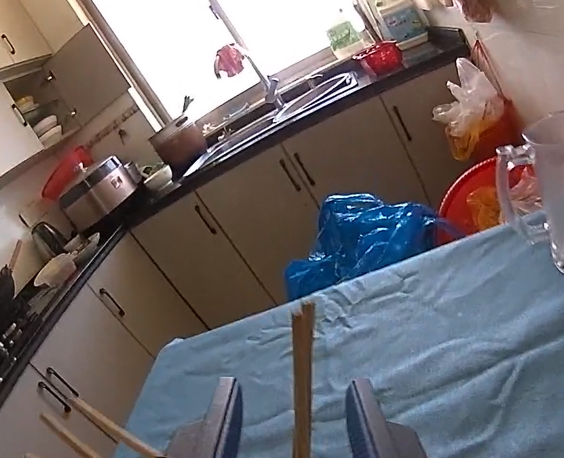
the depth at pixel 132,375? 133 cm.
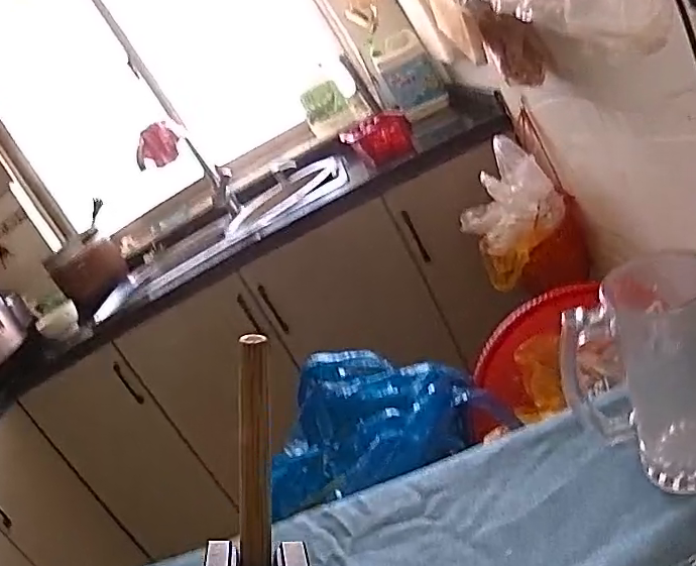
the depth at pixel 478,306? 145 cm.
